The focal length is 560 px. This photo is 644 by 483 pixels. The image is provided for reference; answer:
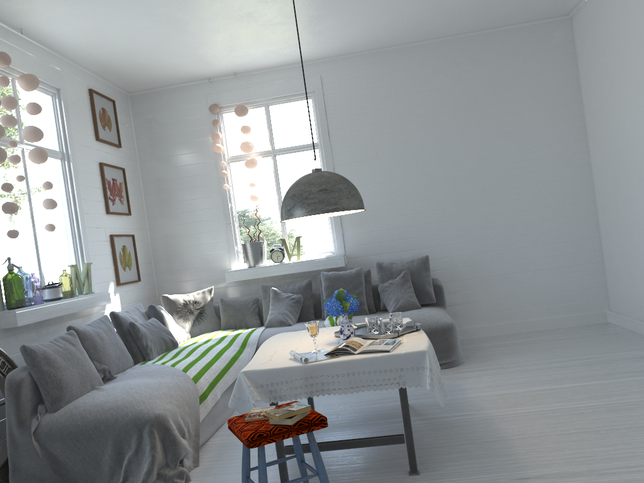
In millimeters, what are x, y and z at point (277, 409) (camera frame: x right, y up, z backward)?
(-222, -791, -2790)

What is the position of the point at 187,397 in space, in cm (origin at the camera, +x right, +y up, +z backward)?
(-100, -107, -411)

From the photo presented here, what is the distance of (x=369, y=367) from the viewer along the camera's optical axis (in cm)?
320

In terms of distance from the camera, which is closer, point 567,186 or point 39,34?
point 39,34

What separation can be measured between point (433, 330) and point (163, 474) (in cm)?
299

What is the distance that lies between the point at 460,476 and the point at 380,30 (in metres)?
4.88

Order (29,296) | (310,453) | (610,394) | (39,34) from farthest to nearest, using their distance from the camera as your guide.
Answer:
(29,296)
(39,34)
(610,394)
(310,453)

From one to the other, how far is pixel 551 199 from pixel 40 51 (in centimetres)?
580

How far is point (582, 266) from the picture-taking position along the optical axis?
671 centimetres

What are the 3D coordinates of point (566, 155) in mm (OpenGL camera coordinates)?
(2938, 1151, -6688)

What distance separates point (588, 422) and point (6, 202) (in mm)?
4575

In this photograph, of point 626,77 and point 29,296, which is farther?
point 29,296

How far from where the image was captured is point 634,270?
19.2ft

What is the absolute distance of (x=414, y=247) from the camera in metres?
6.92

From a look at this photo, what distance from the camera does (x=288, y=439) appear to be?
412 cm

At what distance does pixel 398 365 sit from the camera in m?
3.19

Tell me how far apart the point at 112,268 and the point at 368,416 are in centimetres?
343

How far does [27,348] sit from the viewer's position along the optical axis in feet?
12.5

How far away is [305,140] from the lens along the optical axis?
7092mm

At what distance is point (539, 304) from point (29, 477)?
5.59 m

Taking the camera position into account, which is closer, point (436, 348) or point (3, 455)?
point (3, 455)

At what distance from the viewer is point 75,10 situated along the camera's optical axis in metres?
4.79

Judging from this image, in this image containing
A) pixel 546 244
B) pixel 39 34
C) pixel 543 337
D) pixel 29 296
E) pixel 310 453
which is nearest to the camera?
pixel 310 453
